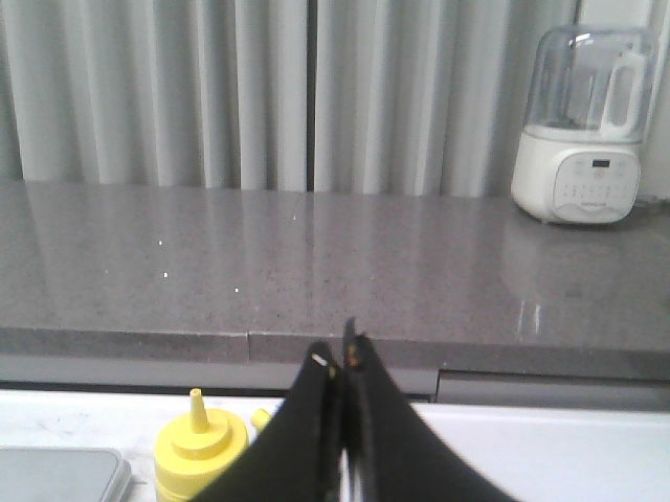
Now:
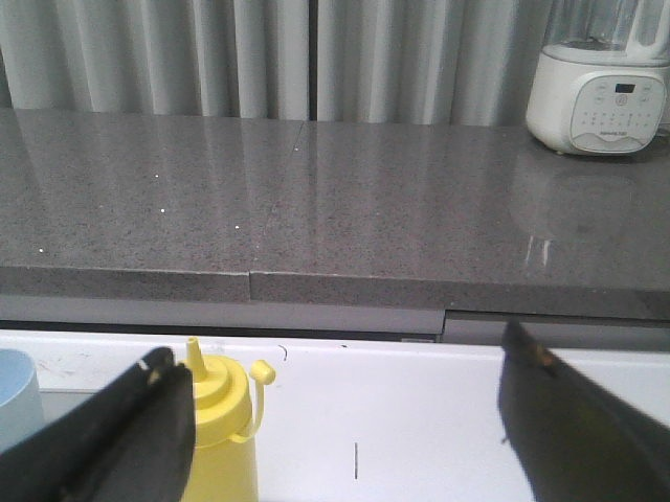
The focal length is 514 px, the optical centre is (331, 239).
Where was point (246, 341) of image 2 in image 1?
[243, 403]
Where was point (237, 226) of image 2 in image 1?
[236, 289]
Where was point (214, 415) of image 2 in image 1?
[215, 466]
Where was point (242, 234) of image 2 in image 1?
[241, 297]
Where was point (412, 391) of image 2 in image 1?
hidden
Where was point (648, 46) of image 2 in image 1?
[620, 126]
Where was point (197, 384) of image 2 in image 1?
[199, 435]
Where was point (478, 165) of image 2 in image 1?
[468, 233]
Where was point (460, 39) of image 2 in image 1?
[447, 118]
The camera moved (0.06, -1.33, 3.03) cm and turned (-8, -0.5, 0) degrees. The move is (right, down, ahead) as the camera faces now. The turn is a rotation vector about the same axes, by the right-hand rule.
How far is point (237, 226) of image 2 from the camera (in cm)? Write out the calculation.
Match in image 1: (236, 289)
Lens distortion: small
Corrected for the turn = (236, 289) rotated by (8, 0.5, 0) degrees = (241, 217)
Parallax in y = 217 - 226 = -9 px, too small to triangulate
Depth ≈ 67.7 cm
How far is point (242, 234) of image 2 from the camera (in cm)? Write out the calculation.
Match in image 1: (241, 297)
Lens distortion: small
Corrected for the turn = (241, 297) rotated by (8, 0.5, 0) degrees = (246, 225)
Parallax in y = 225 - 234 = -9 px, too small to triangulate
Depth ≈ 65.7 cm
